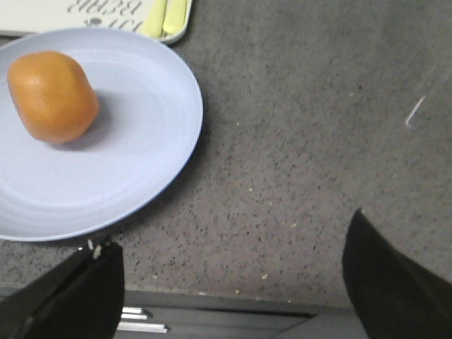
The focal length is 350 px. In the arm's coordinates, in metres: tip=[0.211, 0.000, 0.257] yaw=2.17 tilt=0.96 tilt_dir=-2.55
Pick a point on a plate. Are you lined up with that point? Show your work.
Plate: at (65, 191)
Where the gripper would land if lowered straight down: (231, 330)
Error right in the picture ≈ -0.134 m
Error up in the picture ≈ 0.104 m
Picture right, in the arm's axes = (cos(yaw), sin(yaw)) = (cos(2.17), sin(2.17)) = (-0.564, 0.826)
Picture up, in the arm's axes = (-sin(yaw), cos(yaw)) = (-0.826, -0.564)
Move = error right × picture right + error up × picture up = -0.134 × (-0.564, 0.826) + 0.104 × (-0.826, -0.564) = (-0.010, -0.169) m
New position = tip + move = (0.211, 0.000) + (-0.010, -0.169) = (0.201, -0.169) m
Distance to move = √((-0.010)² + (-0.169)²) = 0.169 m
Lined up (within 0.02 m)? 0.169 ≥ 0.02, so no
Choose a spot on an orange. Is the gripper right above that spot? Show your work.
Orange: at (55, 102)
Where the gripper would land if lowered straight down: (231, 330)
Error right in the picture ≈ -0.125 m
Error up in the picture ≈ 0.141 m
Picture right, in the arm's axes = (cos(yaw), sin(yaw)) = (cos(2.17), sin(2.17)) = (-0.564, 0.826)
Picture up, in the arm's axes = (-sin(yaw), cos(yaw)) = (-0.826, -0.564)
Move = error right × picture right + error up × picture up = -0.125 × (-0.564, 0.826) + 0.141 × (-0.826, -0.564) = (-0.046, -0.183) m
New position = tip + move = (0.211, 0.000) + (-0.046, -0.183) = (0.165, -0.183) m
Distance to move = √((-0.046)² + (-0.183)²) = 0.189 m
Lined up (within 0.02 m)? 0.189 ≥ 0.02, so no
